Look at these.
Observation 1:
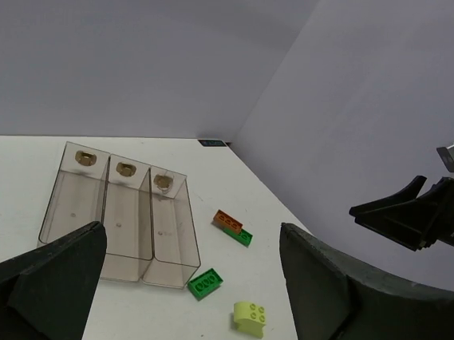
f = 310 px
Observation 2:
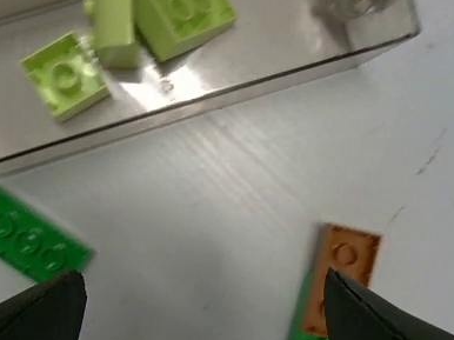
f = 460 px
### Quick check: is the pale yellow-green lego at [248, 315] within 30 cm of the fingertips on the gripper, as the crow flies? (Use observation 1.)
No

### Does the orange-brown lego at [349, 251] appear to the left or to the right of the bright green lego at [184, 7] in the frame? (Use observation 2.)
right

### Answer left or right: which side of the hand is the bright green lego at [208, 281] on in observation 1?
right

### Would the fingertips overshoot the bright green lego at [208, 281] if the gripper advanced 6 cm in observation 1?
No

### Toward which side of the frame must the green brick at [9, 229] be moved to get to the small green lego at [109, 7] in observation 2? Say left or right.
right

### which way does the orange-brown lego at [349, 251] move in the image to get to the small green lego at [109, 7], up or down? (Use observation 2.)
up

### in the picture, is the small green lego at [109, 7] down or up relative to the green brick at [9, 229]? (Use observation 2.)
up

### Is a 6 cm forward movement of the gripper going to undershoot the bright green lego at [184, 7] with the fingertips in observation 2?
Yes

